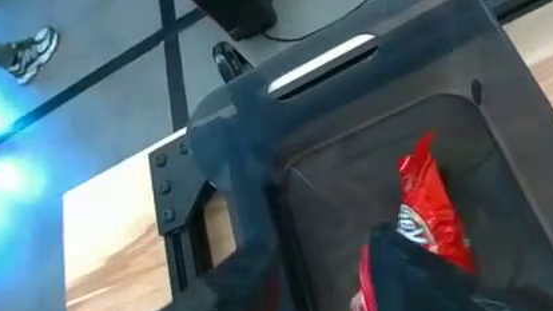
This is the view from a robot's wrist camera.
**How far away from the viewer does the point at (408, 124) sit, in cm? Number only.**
24.2

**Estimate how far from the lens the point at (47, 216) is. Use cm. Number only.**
171.7

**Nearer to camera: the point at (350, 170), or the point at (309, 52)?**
point at (309, 52)

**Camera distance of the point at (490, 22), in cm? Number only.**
16.1

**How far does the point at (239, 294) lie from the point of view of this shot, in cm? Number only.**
6.9

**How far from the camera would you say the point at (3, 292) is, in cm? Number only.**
169.6

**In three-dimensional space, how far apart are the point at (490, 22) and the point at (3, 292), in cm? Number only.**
201.0

